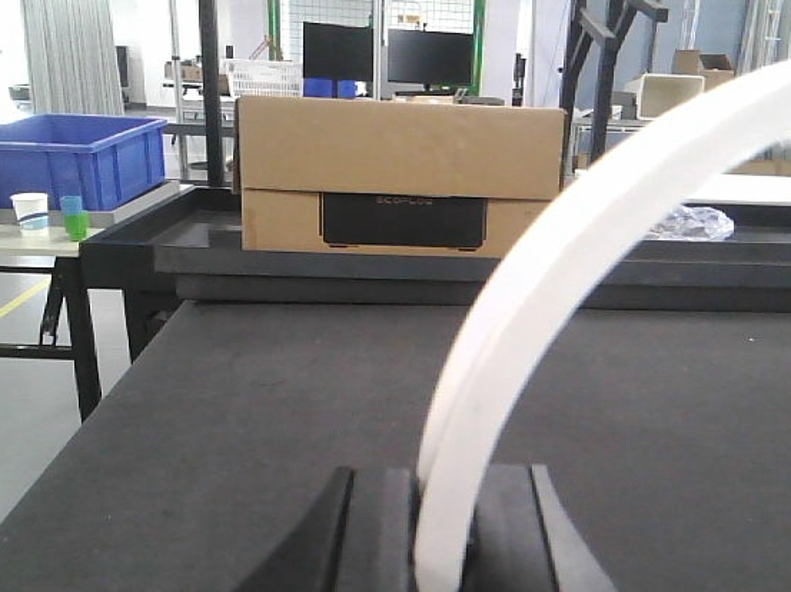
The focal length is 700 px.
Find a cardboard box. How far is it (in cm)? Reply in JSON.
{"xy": [339, 175], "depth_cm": 98.3}
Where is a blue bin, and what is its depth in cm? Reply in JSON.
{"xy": [105, 160], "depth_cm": 150.2}
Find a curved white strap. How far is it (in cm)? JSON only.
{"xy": [597, 220], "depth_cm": 8.3}
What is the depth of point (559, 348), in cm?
89.6
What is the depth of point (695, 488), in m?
0.609
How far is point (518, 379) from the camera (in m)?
0.087
